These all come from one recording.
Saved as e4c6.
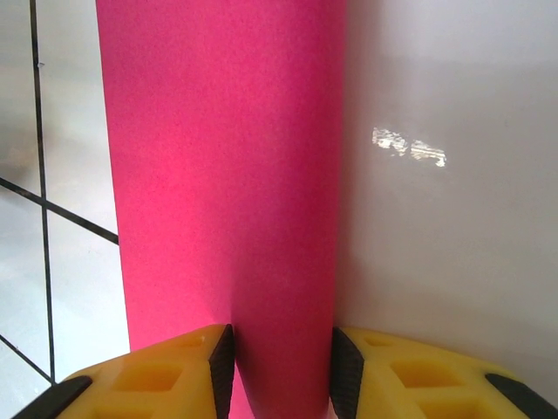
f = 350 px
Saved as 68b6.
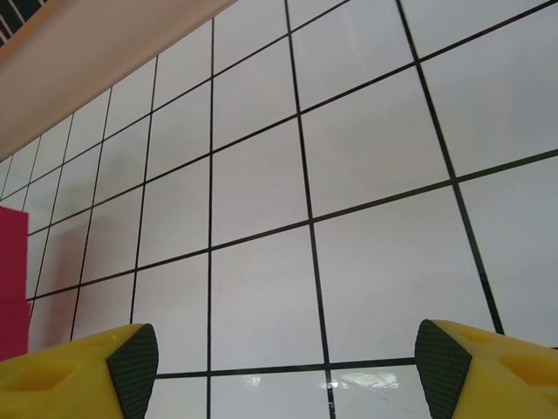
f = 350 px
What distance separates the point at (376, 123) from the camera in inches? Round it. 10 inches
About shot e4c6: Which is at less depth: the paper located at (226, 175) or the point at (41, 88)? the paper located at (226, 175)
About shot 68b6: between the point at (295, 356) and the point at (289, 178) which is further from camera the point at (289, 178)
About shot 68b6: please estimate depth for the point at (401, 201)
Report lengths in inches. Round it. 9 inches
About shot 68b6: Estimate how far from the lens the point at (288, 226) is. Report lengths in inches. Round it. 11 inches
